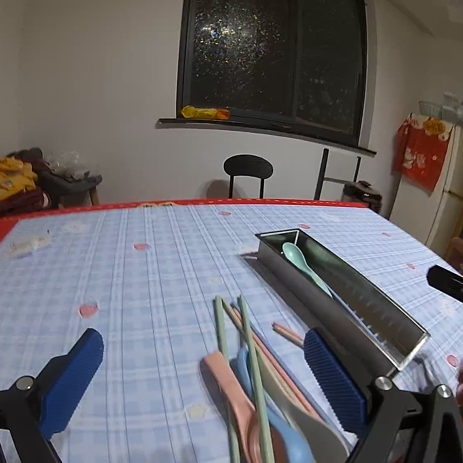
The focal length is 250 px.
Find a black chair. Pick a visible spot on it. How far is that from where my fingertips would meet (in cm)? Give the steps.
Where the fingertips would meet: at (203, 327), depth: about 13.1 cm
Black chair: at (246, 167), depth: about 115.8 cm
Forward = object depth - fingertip depth = 115.8 - 13.1 = 102.7 cm
Right of the fingertips: about 20.8 cm
Down from the fingertips: about -49.5 cm
Total distance = sqrt(forward^2 + right^2 + down^2) = sqrt(102.7^2 + 20.8^2 + (-49.5)^2) = 115.9 cm
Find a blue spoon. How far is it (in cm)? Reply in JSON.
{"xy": [289, 440], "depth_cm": 14.0}
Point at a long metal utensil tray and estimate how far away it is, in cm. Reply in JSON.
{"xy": [309, 304], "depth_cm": 29.9}
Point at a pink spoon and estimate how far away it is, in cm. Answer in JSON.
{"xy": [236, 395], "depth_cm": 18.3}
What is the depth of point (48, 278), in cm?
32.3
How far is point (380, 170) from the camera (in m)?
1.559
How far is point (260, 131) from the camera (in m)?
1.249
